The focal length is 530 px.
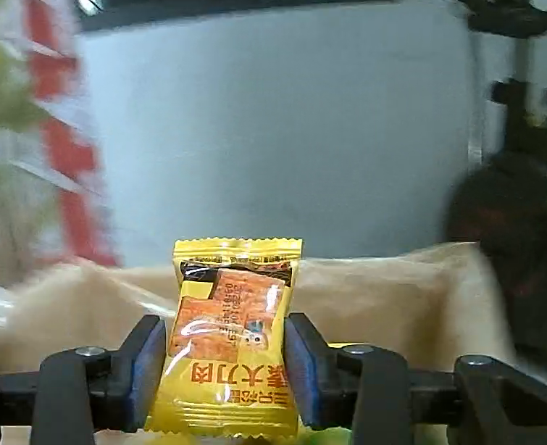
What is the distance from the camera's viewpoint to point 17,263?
2.378ft

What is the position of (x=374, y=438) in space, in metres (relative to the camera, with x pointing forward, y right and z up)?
(0.070, 0.014, -0.030)

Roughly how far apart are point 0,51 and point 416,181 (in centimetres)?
115.6

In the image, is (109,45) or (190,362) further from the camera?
(109,45)

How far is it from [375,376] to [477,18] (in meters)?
1.087

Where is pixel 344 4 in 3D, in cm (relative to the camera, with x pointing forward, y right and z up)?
(135.1, 19.8, 57.4)

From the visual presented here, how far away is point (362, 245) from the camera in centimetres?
146.5

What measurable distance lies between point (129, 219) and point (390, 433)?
3.799 feet

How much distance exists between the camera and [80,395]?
80mm

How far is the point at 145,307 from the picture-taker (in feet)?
1.251

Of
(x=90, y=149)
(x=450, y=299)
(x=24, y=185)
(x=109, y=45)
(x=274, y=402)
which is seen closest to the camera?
(x=274, y=402)

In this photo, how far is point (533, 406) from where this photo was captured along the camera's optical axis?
0.077 meters

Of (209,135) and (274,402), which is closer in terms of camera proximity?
(274,402)

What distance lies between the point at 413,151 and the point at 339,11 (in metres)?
0.438

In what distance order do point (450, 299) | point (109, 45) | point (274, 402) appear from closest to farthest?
point (274, 402)
point (450, 299)
point (109, 45)

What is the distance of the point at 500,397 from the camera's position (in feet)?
0.272

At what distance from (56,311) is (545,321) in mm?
1192

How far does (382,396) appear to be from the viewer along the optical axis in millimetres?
83

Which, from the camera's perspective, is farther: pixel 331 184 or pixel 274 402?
pixel 331 184

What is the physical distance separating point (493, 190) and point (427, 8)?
580mm

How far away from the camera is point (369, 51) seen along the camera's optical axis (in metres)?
1.392

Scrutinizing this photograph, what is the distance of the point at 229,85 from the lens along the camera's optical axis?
1.242 meters

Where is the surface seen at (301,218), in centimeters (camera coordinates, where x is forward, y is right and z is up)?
(137.5, 7.0, 1.0)
